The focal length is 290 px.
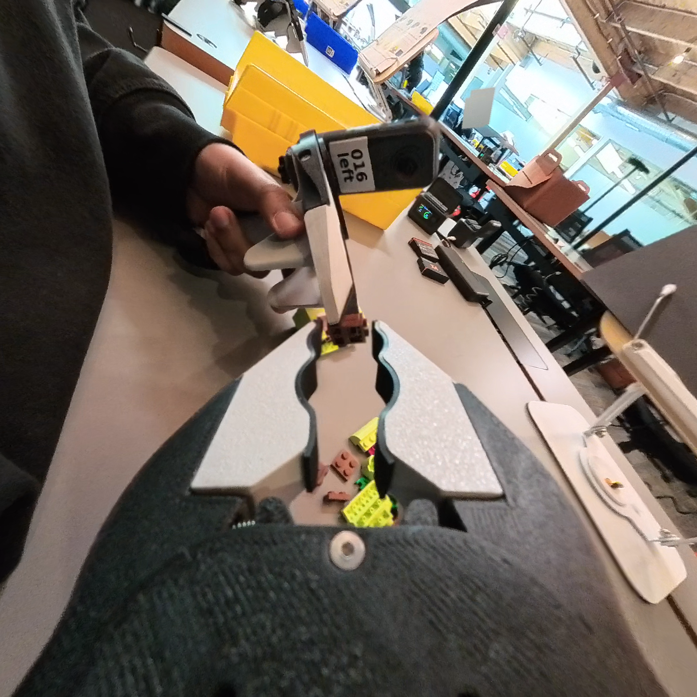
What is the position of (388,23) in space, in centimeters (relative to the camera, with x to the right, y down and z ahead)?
(52.7, -427.2, 384.3)

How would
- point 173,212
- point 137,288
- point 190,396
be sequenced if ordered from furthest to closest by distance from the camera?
point 173,212 → point 137,288 → point 190,396

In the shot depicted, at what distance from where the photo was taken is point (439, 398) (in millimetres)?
87

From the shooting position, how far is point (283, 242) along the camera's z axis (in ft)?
0.570

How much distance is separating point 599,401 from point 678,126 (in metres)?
5.578

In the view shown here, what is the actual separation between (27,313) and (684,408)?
0.487 meters

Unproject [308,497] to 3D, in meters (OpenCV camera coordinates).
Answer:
(-0.025, 0.094, 0.185)

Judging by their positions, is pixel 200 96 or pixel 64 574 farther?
pixel 200 96

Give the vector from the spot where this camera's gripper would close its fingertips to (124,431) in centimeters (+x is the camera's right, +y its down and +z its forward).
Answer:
(-12.0, 5.9, 0.3)

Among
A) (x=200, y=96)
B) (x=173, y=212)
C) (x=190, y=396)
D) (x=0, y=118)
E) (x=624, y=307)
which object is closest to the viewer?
(x=0, y=118)

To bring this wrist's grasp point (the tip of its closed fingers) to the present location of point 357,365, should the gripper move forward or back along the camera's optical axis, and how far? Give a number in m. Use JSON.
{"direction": "forward", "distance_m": 0.129}

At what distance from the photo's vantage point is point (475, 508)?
0.060m

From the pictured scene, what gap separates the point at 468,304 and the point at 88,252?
51.4 centimetres

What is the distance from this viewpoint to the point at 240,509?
61mm

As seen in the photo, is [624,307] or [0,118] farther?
[624,307]

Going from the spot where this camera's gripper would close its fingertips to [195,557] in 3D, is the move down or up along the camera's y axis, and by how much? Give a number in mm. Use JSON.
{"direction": "down", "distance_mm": 49}

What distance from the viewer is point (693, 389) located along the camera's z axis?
0.940 feet

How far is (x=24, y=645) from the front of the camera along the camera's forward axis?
104 millimetres

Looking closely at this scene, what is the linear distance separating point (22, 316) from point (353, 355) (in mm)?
219

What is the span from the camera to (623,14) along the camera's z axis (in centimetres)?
463.7

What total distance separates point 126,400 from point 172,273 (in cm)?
11.2

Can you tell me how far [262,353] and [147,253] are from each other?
0.120 m

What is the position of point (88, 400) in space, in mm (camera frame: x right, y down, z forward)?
(-139, 28, 156)

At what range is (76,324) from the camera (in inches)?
6.08

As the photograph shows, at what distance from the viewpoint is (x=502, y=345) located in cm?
49.6

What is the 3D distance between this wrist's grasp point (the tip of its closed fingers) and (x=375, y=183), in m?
0.148

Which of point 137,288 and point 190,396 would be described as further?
point 137,288
